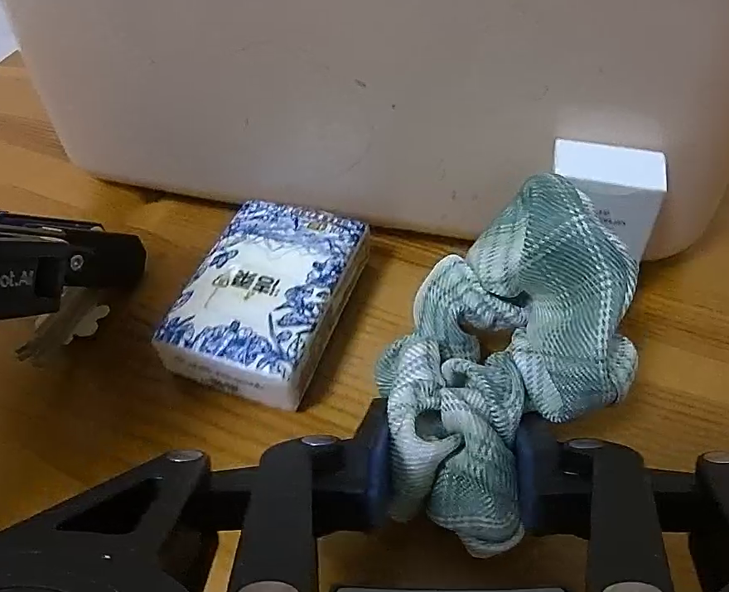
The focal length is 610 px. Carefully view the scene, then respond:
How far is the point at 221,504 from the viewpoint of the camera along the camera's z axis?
0.092 metres

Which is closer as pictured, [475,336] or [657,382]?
[475,336]

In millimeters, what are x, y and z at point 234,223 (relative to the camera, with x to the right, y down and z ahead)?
(-44, -24, 208)

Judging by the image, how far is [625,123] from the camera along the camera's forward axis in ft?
0.498

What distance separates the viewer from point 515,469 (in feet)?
0.381

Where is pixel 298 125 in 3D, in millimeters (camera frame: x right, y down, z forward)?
(-21, -52, 184)

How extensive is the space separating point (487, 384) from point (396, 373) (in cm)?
2.1

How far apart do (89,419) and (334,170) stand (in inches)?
4.52

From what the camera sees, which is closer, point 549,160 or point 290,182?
point 549,160

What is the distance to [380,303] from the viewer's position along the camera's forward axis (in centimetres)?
20.8

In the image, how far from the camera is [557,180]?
0.418ft

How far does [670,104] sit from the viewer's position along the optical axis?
0.470ft

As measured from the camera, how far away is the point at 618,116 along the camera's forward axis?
0.150m

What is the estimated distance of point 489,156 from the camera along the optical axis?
0.174 meters

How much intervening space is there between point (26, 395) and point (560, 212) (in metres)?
0.185

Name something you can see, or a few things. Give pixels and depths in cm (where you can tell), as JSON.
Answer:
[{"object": "beige bin", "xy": [393, 82], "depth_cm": 16.1}, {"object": "key", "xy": [60, 331]}, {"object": "green plaid scrunchie", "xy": [511, 311], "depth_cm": 13.2}, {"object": "small white box", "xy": [612, 183], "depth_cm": 15.0}, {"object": "blue-and-white tissue pack", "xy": [263, 302], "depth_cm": 18.2}]

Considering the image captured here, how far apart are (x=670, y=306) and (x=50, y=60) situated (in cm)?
23.9

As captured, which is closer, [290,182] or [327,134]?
[327,134]
